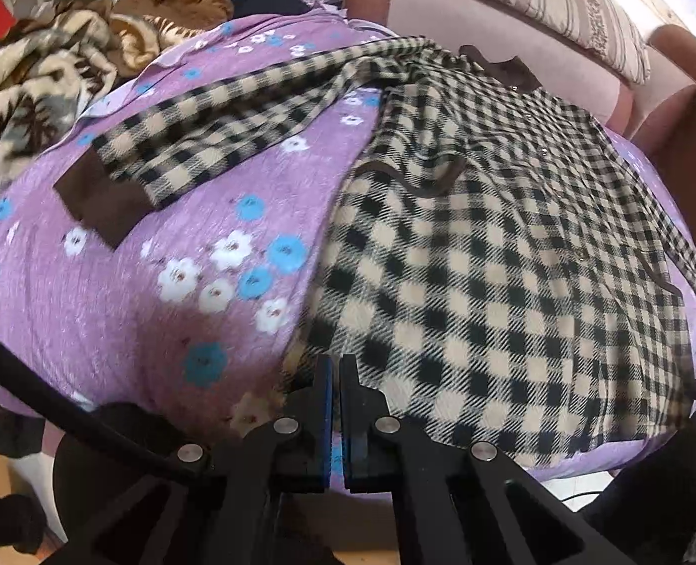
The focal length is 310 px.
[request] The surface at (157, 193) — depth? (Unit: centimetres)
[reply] 16.5
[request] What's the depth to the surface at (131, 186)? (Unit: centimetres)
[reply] 15.8
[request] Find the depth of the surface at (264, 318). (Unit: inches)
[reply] 6.4
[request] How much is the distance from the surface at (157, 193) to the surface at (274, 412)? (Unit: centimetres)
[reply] 15.1
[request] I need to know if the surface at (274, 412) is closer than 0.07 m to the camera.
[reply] No
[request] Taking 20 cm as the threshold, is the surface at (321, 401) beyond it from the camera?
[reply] No
